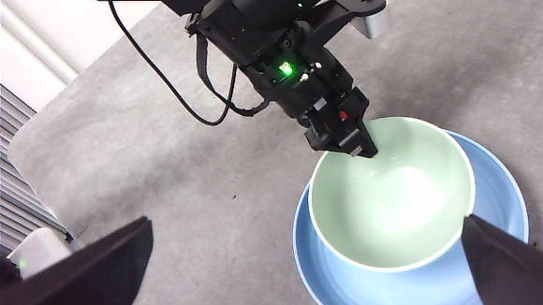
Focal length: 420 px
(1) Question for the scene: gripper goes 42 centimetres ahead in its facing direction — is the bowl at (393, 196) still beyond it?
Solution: no
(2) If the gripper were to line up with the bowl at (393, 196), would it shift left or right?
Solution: right
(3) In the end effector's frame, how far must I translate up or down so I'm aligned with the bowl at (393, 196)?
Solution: down: 12.5 centimetres
